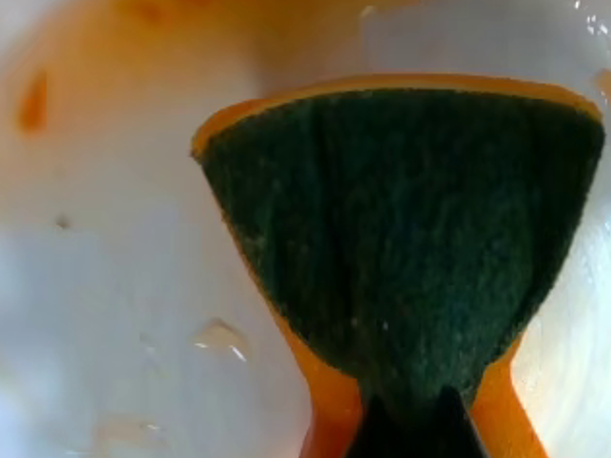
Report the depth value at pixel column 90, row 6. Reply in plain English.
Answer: Looks like 110mm.
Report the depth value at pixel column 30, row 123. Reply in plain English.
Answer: Looks like 115mm.
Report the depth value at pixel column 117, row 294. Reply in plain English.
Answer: Looks like 126mm.
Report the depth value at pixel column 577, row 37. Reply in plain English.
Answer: Looks like 122mm.
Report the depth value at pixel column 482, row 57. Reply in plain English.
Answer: Looks like 125mm.
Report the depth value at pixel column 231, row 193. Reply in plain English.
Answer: Looks like 94mm.
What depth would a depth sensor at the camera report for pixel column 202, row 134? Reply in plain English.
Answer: It's about 117mm away.
